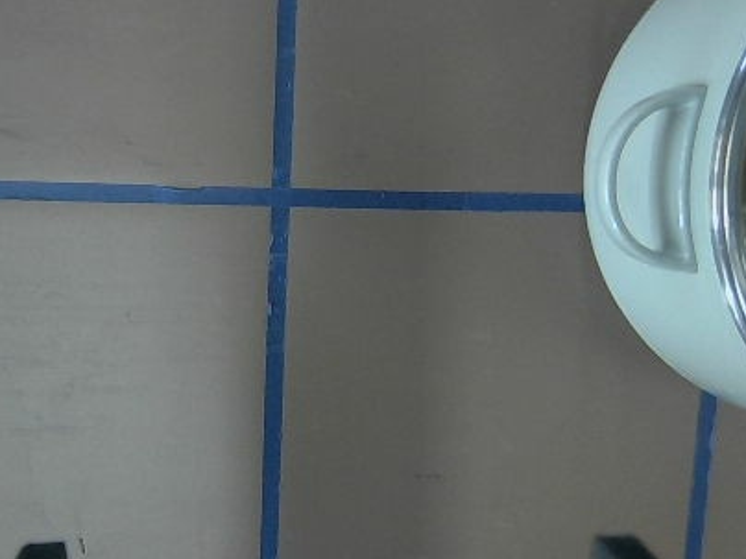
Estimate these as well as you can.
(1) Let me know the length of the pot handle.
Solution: Approximately 6.4 centimeters.
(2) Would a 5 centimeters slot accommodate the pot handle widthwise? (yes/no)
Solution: Yes.
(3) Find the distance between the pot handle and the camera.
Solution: Approximately 33.2 centimeters.
